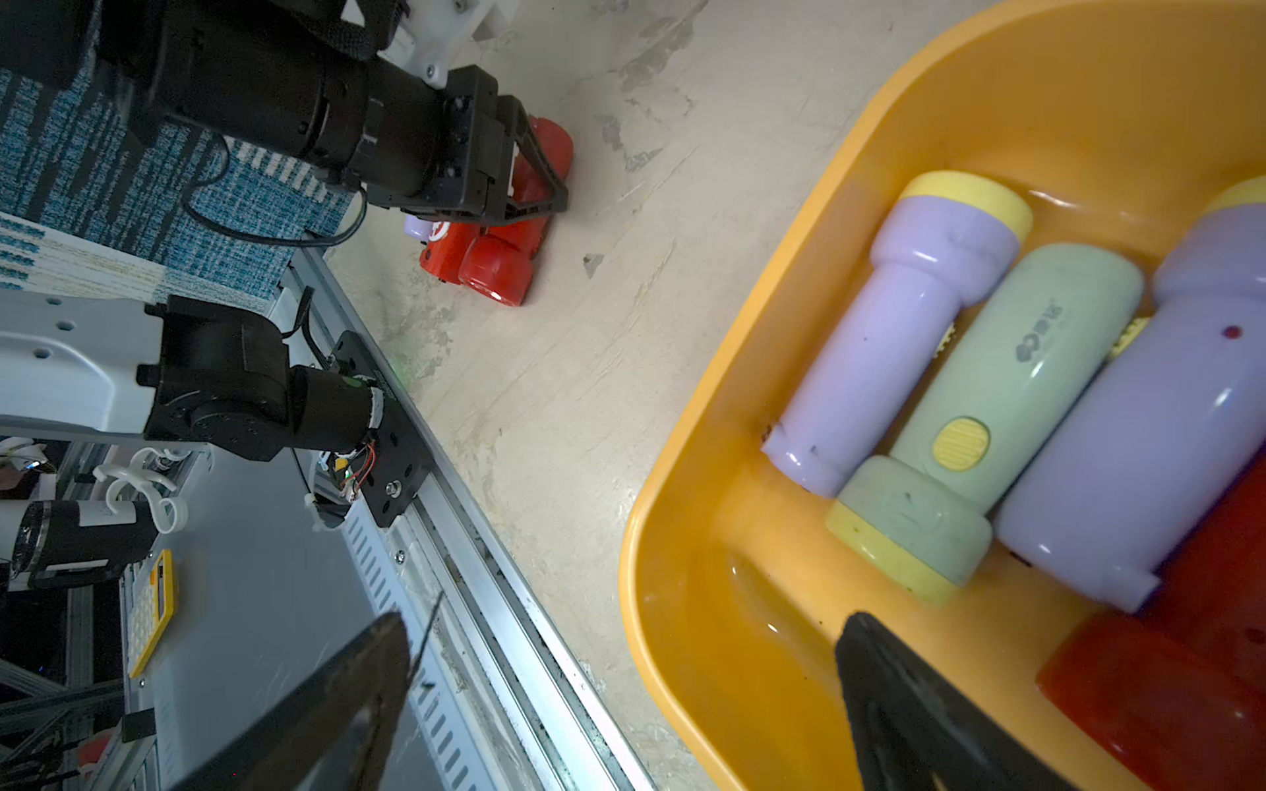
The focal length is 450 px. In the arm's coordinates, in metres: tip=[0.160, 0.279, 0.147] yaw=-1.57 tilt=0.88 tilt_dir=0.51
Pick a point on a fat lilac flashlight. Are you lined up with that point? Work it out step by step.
Fat lilac flashlight: at (1152, 439)
Going straight down, the gripper lands at: (777, 583)
Gap right in the picture ~ 0.118 m
Gap up in the picture ~ 0.047 m
Picture right, in the arm's axes = (cos(yaw), sin(yaw)) = (cos(-1.57), sin(-1.57)) = (0.001, -1.000)
Picture up, in the arm's axes = (-sin(yaw), cos(yaw)) = (1.000, 0.001)
Move = gap right * picture right + gap up * picture up = 0.118 * (0.001, -1.000) + 0.047 * (1.000, 0.001) = (0.047, -0.118) m
Target = tip + move = (0.160, 0.279) + (0.047, -0.118) = (0.207, 0.161) m
Length of the move = sqrt(0.047**2 + (-0.118)**2) = 0.127 m
Lined up (within 0.02 m)? 0.127 >= 0.02, so no
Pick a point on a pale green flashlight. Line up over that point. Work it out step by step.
Pale green flashlight: at (1013, 383)
Going straight down, the gripper lands at: (777, 583)
Gap right in the picture ~ 0.091 m
Gap up in the picture ~ 0.066 m
Picture right, in the arm's axes = (cos(yaw), sin(yaw)) = (cos(-1.57), sin(-1.57)) = (0.001, -1.000)
Picture up, in the arm's axes = (-sin(yaw), cos(yaw)) = (1.000, 0.001)
Move = gap right * picture right + gap up * picture up = 0.091 * (0.001, -1.000) + 0.066 * (1.000, 0.001) = (0.066, -0.091) m
Target = tip + move = (0.160, 0.279) + (0.066, -0.091) = (0.226, 0.188) m
Length of the move = sqrt(0.066**2 + (-0.091)**2) = 0.112 m
Lined up to begin with (within 0.02 m)? 0.112 >= 0.02, so no
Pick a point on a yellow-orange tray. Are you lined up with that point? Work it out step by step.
Yellow-orange tray: at (690, 410)
Going straight down, the gripper lands at: (777, 583)
Gap right in the picture ~ -0.010 m
Gap up in the picture ~ 0.063 m
Picture right, in the arm's axes = (cos(yaw), sin(yaw)) = (cos(-1.57), sin(-1.57)) = (0.001, -1.000)
Picture up, in the arm's axes = (-sin(yaw), cos(yaw)) = (1.000, 0.001)
Move = gap right * picture right + gap up * picture up = -0.010 * (0.001, -1.000) + 0.063 * (1.000, 0.001) = (0.063, 0.010) m
Target = tip + move = (0.160, 0.279) + (0.063, 0.010) = (0.223, 0.289) m
Length of the move = sqrt(0.063**2 + 0.010**2) = 0.064 m
Lined up (within 0.02 m)? 0.064 >= 0.02, so no
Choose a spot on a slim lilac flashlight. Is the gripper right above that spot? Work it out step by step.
Slim lilac flashlight: at (891, 327)
Going straight down, the gripper lands at: (777, 583)
Gap right in the picture ~ 0.059 m
Gap up in the picture ~ 0.092 m
Picture right, in the arm's axes = (cos(yaw), sin(yaw)) = (cos(-1.57), sin(-1.57)) = (0.001, -1.000)
Picture up, in the arm's axes = (-sin(yaw), cos(yaw)) = (1.000, 0.001)
Move = gap right * picture right + gap up * picture up = 0.059 * (0.001, -1.000) + 0.092 * (1.000, 0.001) = (0.092, -0.059) m
Target = tip + move = (0.160, 0.279) + (0.092, -0.059) = (0.252, 0.220) m
Length of the move = sqrt(0.092**2 + (-0.059)**2) = 0.109 m
Lined up (within 0.02 m)? 0.109 >= 0.02, so no
